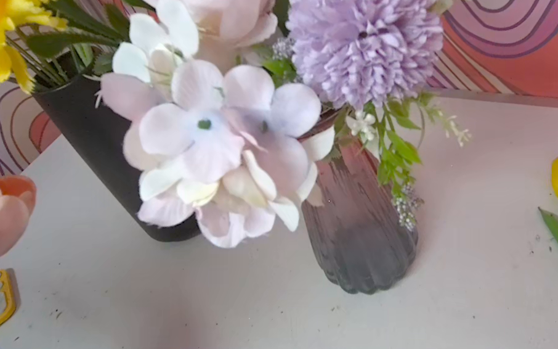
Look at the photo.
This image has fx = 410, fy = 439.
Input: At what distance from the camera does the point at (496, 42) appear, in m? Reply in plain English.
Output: From the lens, the point at (496, 42) is about 0.471 metres away.
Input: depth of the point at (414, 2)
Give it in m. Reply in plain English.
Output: In camera coordinates, the point at (414, 2) has a depth of 0.147 metres.
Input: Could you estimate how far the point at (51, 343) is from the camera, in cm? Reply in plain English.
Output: The point at (51, 343) is at a depth of 53.1 centimetres.
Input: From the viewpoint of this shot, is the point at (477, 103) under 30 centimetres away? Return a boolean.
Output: false
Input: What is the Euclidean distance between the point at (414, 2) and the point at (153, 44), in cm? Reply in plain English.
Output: Measured point to point, the point at (414, 2) and the point at (153, 44) are 10.6 centimetres apart.
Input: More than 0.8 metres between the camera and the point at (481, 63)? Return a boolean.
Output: false
